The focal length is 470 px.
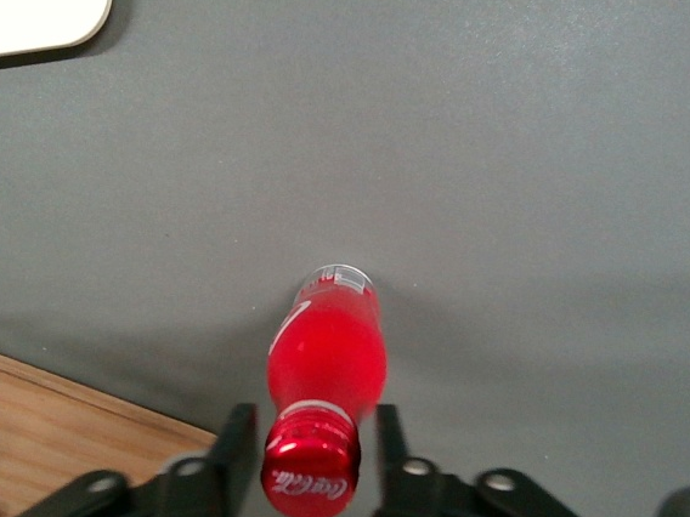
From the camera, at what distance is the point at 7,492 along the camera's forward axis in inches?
8.43

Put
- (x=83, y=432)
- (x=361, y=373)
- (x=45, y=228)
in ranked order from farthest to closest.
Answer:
(x=45, y=228), (x=83, y=432), (x=361, y=373)

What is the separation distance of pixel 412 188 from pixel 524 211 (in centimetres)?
7.3

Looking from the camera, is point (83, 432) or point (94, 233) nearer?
point (83, 432)

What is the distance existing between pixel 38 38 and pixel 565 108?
318 millimetres

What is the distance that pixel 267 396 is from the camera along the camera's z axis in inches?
12.71

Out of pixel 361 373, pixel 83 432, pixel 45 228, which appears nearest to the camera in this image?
pixel 361 373

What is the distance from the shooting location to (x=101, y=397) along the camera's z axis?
1.023 feet

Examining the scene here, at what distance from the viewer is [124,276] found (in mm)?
307

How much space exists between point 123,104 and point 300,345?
0.668ft

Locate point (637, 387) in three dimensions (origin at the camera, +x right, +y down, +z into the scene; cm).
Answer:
(20.1, 8.9, 32.0)

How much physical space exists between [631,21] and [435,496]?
0.302 metres

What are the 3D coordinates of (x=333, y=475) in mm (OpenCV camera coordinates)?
(-3, 60, 127)

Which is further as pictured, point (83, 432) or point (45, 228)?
point (45, 228)

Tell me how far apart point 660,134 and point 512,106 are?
94 millimetres

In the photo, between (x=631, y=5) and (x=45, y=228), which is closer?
(x=631, y=5)

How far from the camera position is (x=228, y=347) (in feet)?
1.035

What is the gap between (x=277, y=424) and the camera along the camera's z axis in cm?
14.1

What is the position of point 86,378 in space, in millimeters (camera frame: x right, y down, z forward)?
(-180, 84, 320)

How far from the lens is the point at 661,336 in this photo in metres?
0.313

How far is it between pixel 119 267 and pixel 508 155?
0.852 ft

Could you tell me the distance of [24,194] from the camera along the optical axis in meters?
0.297

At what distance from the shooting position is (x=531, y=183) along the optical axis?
0.967 ft
